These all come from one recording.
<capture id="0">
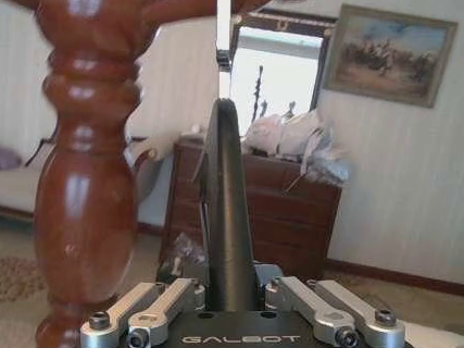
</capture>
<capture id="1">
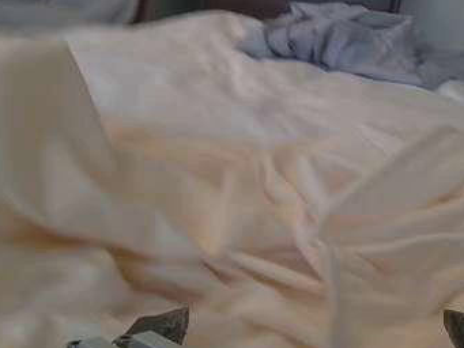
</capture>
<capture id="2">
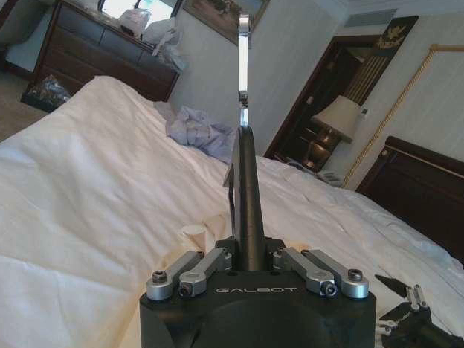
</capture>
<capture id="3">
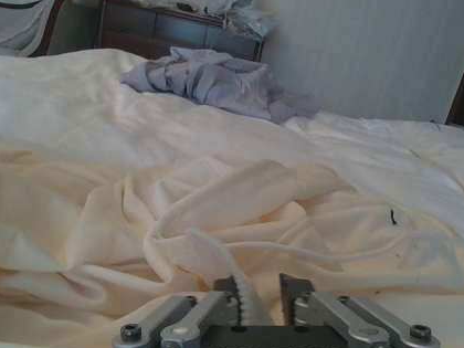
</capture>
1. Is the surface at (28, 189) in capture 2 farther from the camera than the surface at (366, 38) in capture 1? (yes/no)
no
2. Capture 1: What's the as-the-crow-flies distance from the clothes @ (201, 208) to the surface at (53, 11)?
3.57 m
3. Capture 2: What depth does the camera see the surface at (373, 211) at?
1.84 m
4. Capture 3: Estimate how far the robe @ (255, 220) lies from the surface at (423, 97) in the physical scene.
3.53 m
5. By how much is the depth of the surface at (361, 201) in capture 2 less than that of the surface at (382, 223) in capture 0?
1.44 m
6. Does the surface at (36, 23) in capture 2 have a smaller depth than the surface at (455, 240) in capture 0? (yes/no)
yes
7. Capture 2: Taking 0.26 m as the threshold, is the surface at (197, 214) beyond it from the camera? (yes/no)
yes
